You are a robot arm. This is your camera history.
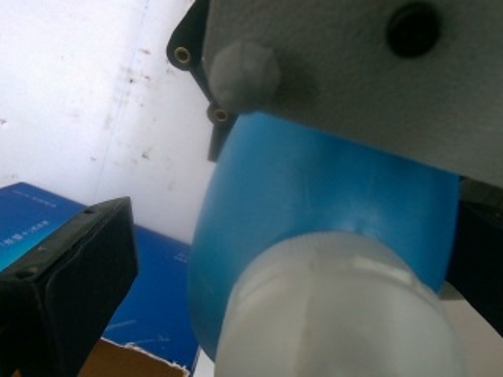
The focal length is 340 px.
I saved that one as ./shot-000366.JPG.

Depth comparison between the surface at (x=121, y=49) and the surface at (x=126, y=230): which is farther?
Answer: surface at (x=121, y=49)
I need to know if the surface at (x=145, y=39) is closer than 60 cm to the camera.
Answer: Yes
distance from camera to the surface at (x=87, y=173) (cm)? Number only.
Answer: 37
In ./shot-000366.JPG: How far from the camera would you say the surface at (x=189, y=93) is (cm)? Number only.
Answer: 34
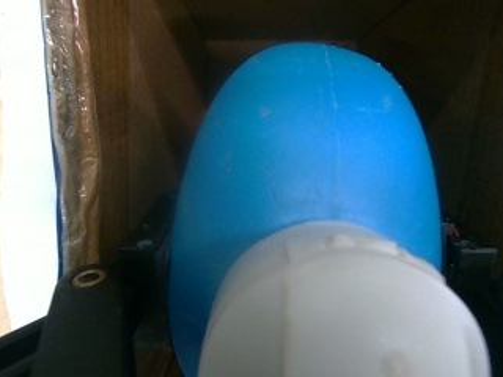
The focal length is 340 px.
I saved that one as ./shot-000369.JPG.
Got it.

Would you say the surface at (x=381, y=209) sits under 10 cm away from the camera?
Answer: Yes
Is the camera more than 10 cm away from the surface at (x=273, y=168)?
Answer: No
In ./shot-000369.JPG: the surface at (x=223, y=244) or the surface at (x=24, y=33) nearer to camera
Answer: surface at (x=223, y=244)
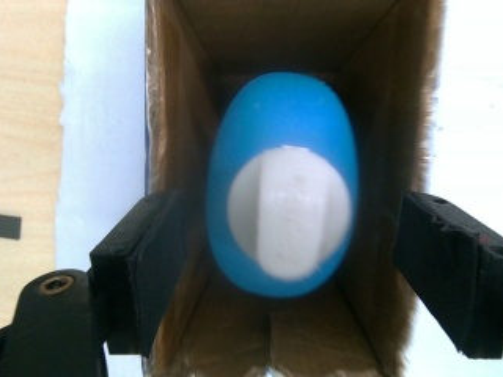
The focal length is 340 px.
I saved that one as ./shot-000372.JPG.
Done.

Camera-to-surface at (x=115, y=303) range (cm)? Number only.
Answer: 7
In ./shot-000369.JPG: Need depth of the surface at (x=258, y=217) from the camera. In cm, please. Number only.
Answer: 7
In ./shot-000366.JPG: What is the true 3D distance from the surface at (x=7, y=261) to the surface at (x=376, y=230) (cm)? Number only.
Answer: 29
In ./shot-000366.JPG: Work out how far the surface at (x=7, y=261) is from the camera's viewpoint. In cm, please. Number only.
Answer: 26
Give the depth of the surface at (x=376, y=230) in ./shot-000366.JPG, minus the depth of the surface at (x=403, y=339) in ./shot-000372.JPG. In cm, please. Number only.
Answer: -4
